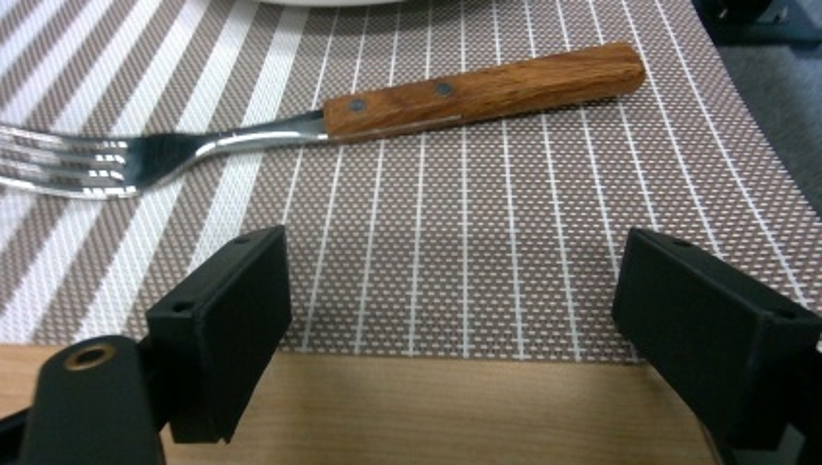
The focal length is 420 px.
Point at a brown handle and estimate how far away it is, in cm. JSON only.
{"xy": [551, 82], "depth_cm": 12.3}
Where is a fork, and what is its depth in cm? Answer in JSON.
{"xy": [61, 165], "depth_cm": 13.4}
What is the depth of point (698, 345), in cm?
6.7
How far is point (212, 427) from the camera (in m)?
0.062
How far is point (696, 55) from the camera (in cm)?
14.6
